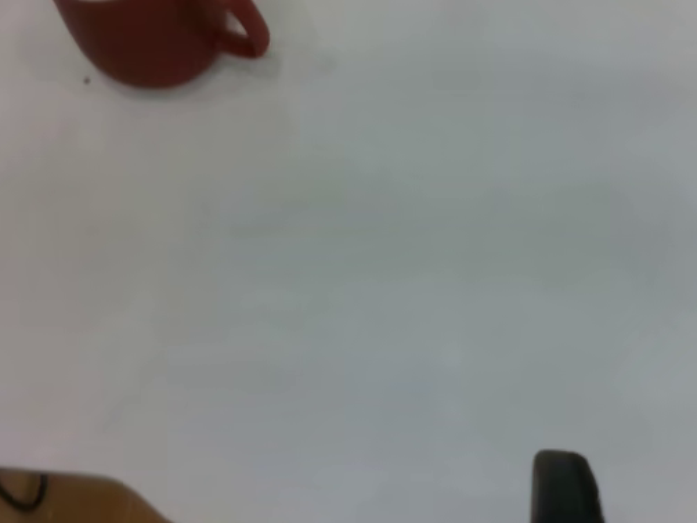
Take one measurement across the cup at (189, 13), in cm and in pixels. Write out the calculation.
Actual span ≈ 11.3 cm
Edges: (60, 13), (260, 13)
Span in the image = 260 - 60 = 200 px
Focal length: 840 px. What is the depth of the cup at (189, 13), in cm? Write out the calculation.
Depth = focal length × actual span / span in the image = 840 × 11.3 / 200 = 47.5 cm
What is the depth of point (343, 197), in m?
0.510
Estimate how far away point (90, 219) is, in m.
0.514
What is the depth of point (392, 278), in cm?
48.9
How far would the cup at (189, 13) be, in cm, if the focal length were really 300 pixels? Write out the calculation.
Depth = focal length × actual span / span in the image = 300 × 11.3 / 200 = 16.9 cm
